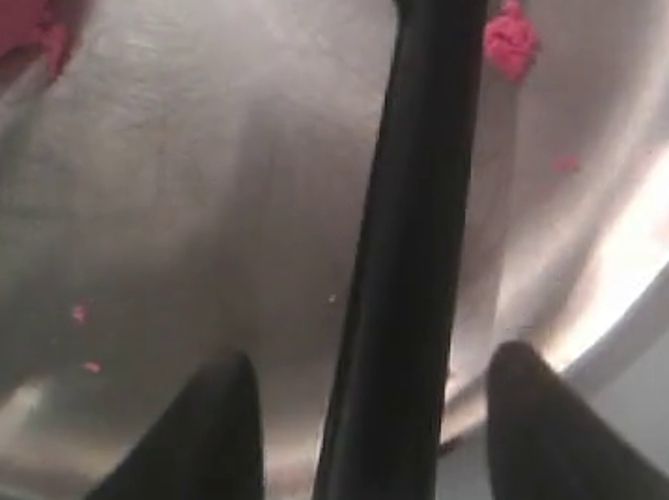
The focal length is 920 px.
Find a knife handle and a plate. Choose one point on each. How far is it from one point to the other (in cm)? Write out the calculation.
Knife handle: at (374, 491), depth ≈ 14.9 cm
Plate: at (170, 193), depth ≈ 19.8 cm
Difference in the image plane ≈ 6.6 cm
Depth difference = 19.8 - 14.9 = 4.9 cm
Straight-line distance = √(difference in the image plane² + depth difference²) = √(6.6² + 4.9²) = 8.2 cm
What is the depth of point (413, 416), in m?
0.150
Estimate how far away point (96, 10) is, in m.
0.202
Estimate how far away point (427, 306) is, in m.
0.151
